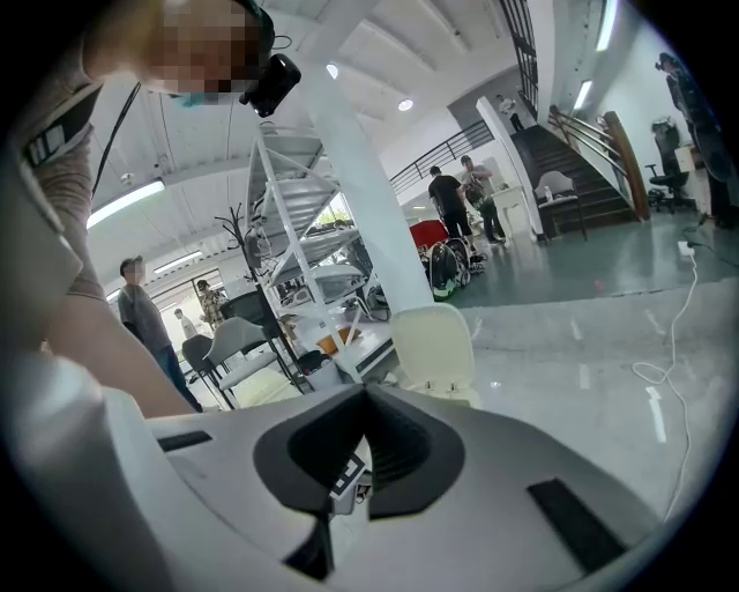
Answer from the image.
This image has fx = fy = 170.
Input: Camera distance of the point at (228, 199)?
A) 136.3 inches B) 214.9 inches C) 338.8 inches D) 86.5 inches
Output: D
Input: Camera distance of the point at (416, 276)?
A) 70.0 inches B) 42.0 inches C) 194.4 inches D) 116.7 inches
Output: B
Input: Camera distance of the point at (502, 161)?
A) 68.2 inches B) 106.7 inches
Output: B
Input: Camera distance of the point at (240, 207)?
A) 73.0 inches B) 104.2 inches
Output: B
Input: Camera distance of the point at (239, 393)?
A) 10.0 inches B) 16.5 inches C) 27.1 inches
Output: C
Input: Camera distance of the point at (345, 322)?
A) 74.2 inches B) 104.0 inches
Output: A
